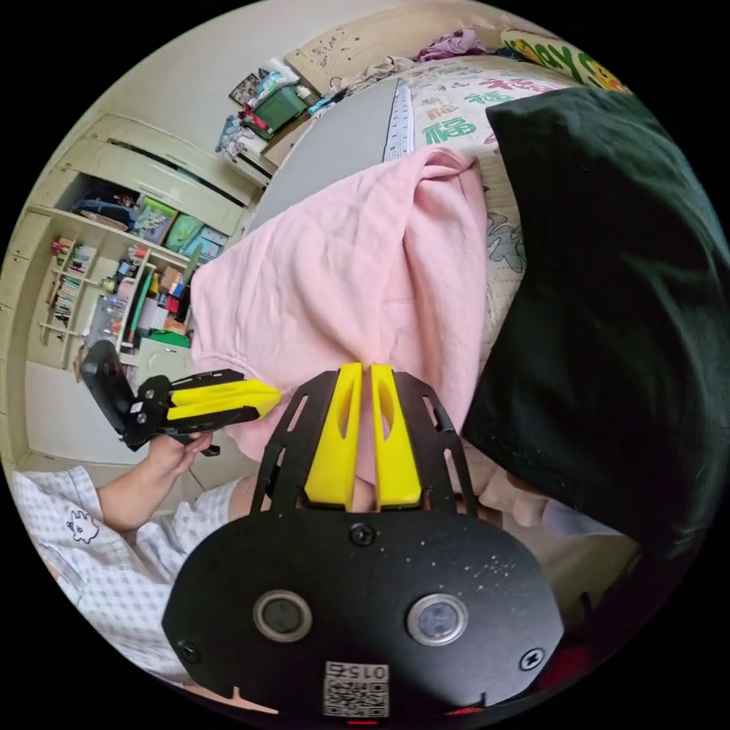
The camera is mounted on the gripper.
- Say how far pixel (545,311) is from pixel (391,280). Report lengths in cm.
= 14.2
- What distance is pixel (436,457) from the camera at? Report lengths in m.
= 0.068
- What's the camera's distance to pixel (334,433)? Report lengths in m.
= 0.078
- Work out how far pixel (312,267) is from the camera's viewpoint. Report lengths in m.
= 0.224
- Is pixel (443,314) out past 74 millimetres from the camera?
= Yes.
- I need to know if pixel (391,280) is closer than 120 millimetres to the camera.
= No.
